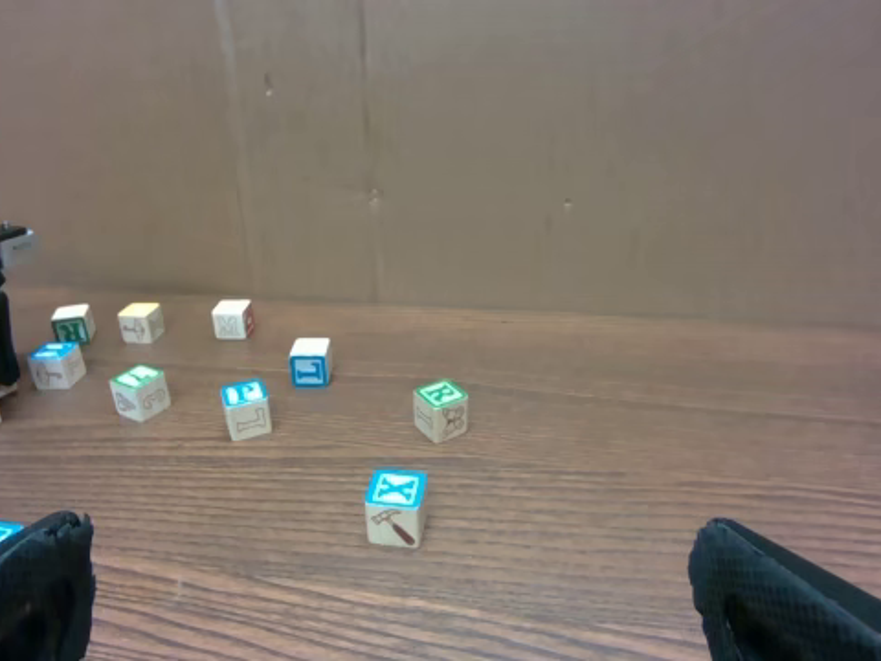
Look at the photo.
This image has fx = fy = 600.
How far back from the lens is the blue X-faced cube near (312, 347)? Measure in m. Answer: Somewhere near 0.493 m.
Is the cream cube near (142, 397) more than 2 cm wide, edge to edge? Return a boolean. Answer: True
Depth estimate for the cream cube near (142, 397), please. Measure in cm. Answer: Around 45.3 cm.
